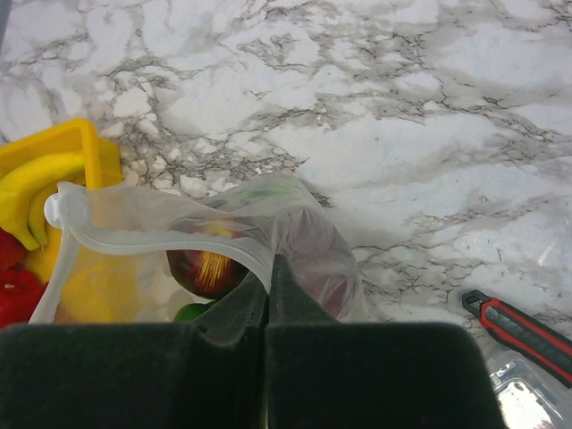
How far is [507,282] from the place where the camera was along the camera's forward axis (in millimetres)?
310

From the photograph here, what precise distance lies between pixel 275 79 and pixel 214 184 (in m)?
0.137

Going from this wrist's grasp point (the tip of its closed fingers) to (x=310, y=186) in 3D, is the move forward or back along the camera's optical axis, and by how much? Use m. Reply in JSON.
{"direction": "forward", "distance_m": 0.221}

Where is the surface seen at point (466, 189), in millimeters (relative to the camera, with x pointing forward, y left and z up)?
(326, -166, 26)

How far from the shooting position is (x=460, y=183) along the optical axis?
0.328 metres

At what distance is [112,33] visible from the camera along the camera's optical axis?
1.532 ft

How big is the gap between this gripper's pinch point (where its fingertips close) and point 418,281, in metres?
0.229

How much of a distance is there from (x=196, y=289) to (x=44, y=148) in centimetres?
31.8

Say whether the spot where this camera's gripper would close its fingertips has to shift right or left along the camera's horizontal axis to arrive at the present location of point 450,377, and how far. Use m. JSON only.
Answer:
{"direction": "right", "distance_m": 0.020}

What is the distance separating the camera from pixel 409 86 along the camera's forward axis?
1.142 feet

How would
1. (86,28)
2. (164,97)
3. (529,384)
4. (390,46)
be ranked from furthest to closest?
(86,28) → (164,97) → (390,46) → (529,384)

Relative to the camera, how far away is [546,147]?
309mm

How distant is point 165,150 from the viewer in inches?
16.80

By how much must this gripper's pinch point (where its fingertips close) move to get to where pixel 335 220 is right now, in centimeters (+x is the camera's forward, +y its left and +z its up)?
(21.1, -5.4, 1.6)

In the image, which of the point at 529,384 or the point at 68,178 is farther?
the point at 68,178

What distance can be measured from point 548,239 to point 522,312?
6.9 cm

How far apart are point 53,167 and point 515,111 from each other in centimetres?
48.5

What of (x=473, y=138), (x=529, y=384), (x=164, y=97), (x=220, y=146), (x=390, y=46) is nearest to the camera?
(x=529, y=384)

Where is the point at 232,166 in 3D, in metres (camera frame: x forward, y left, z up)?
(0.399, 0.063, 0.056)

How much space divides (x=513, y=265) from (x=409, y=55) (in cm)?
22.4

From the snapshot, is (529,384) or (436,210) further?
(436,210)

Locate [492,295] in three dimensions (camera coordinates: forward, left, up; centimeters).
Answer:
(31.3, -18.3, -7.1)

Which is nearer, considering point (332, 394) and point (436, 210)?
point (332, 394)

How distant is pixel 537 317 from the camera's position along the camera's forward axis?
301 millimetres

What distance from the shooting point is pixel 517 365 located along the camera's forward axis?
0.899 feet

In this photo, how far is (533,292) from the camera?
0.304m

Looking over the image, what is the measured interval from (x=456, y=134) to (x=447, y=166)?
3.2cm
